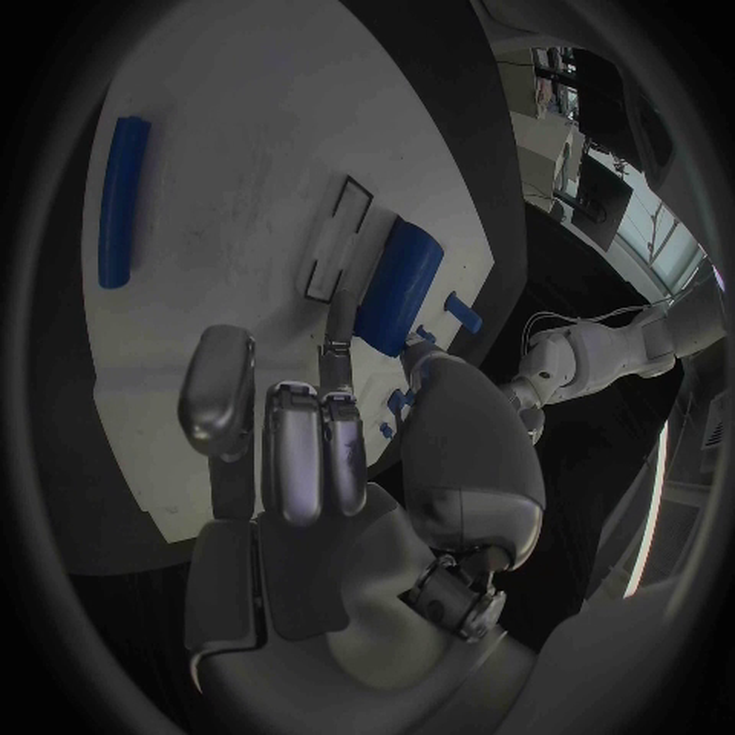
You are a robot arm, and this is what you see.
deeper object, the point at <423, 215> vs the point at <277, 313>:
point at <423, 215>
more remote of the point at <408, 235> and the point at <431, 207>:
point at <431, 207>
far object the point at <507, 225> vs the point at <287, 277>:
point at <507, 225>
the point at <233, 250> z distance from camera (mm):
81
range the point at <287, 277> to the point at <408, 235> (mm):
72
